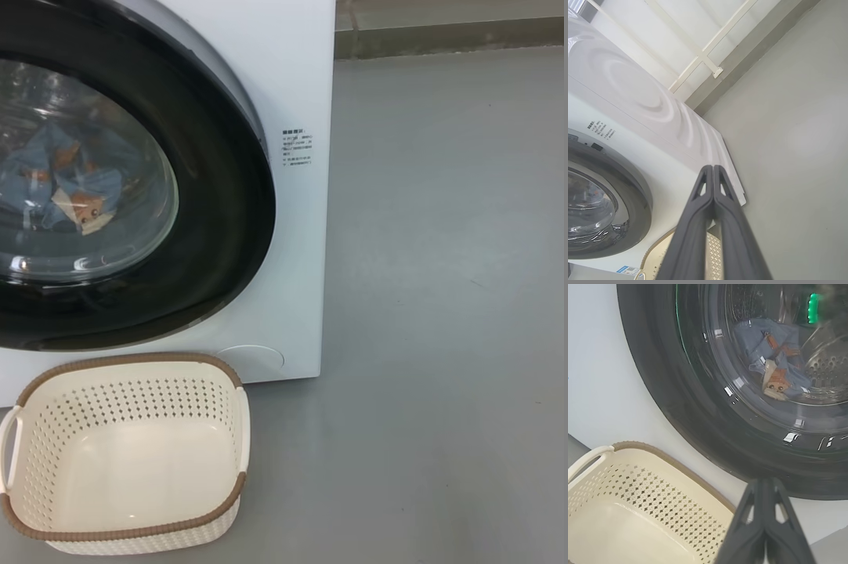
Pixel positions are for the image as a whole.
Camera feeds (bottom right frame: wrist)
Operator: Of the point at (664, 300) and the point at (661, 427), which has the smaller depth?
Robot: point at (664, 300)
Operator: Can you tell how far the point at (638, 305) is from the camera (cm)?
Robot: 37.6
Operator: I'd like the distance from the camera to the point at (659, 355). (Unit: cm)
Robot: 39.5
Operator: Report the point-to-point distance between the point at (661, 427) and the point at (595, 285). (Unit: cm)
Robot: 21.2
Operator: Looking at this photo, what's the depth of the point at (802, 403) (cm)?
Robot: 42.3
